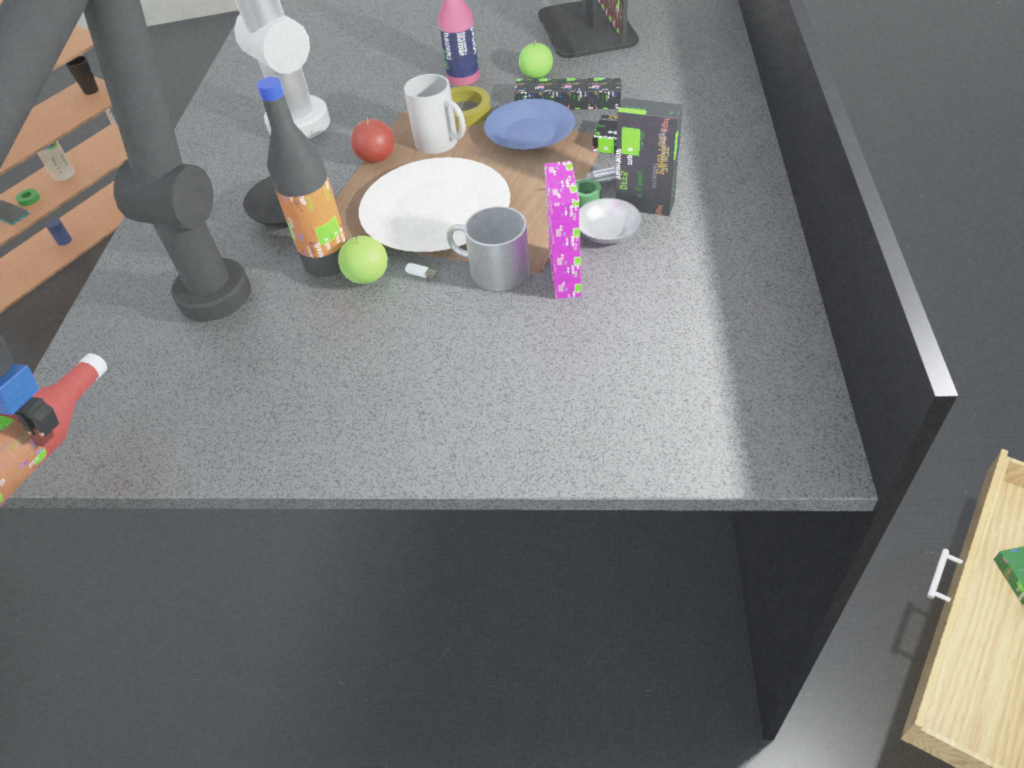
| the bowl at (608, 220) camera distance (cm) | 127 |
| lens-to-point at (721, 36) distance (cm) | 162 |
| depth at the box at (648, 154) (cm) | 120 |
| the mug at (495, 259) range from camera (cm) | 114 |
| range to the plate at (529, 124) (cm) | 146 |
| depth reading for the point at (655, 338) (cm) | 110 |
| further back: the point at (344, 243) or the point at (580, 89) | point at (580, 89) |
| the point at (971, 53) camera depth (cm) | 308 |
